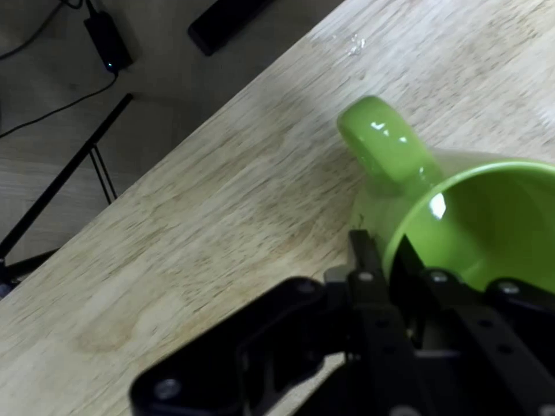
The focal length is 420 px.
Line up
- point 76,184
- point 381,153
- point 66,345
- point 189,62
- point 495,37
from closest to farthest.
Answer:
point 381,153
point 495,37
point 66,345
point 189,62
point 76,184

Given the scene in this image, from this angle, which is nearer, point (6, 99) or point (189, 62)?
point (189, 62)

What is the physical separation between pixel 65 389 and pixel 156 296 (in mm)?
94

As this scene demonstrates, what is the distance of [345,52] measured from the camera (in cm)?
24.9

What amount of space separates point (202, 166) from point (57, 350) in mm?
161

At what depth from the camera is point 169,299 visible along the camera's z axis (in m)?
0.281

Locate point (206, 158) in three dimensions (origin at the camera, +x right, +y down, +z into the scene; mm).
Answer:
(-44, -31, 266)

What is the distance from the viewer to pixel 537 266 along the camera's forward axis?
0.197 metres

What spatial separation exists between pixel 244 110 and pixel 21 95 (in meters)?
0.970

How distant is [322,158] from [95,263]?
162 millimetres

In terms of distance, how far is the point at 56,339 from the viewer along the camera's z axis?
0.962ft

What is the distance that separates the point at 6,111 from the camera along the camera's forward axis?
102.8cm

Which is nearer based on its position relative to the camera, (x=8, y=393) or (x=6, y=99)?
(x=8, y=393)

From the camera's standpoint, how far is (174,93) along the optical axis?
0.971 meters

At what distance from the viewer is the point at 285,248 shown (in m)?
0.267

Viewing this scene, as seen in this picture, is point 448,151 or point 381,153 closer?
point 381,153

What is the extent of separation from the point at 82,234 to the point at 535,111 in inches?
11.37

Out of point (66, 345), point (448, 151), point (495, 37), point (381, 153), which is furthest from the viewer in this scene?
point (66, 345)

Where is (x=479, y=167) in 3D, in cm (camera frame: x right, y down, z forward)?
(7.2, -1.4, 14.6)

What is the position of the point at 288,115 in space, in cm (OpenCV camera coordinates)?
(0.7, -5.6, 25.7)

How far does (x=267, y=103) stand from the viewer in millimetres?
258

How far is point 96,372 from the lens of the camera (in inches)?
11.53

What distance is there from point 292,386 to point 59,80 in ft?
3.522
